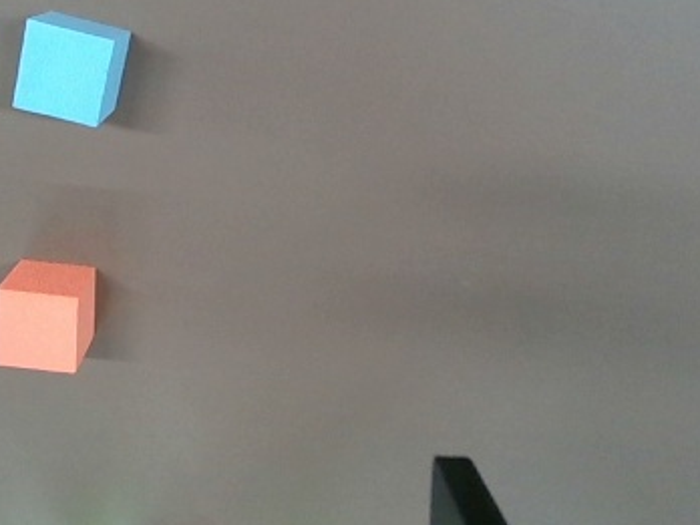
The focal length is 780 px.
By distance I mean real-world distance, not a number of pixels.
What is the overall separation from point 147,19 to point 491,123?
265mm

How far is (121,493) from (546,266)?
41.3 cm

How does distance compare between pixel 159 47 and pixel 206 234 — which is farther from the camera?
pixel 206 234

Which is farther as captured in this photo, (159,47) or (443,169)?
(443,169)

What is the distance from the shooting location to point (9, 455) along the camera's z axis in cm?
66.5

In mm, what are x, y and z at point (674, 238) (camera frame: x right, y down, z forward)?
(252, -21, 640)

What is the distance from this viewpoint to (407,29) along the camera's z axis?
0.556 meters

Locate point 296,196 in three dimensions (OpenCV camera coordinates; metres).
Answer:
(-0.042, -0.052, 0.597)

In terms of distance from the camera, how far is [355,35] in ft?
1.816

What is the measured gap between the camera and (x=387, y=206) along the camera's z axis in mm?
607

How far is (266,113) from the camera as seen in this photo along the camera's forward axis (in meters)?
0.570

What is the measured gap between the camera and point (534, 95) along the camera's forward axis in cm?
58.4

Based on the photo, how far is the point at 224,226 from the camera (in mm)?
601

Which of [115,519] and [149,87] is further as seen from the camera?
[115,519]

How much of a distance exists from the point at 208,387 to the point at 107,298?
0.113 metres

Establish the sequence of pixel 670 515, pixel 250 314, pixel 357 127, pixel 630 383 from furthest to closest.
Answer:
pixel 670 515, pixel 630 383, pixel 250 314, pixel 357 127

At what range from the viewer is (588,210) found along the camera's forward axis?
0.624 m

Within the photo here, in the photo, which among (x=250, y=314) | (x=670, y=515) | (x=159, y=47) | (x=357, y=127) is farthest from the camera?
(x=670, y=515)

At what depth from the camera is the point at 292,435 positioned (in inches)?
26.81

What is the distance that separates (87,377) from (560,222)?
40.3 cm

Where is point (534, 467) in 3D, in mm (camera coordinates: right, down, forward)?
(157, 176, 714)

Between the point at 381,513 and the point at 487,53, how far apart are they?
16.18 inches

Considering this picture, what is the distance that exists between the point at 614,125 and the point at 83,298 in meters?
0.419
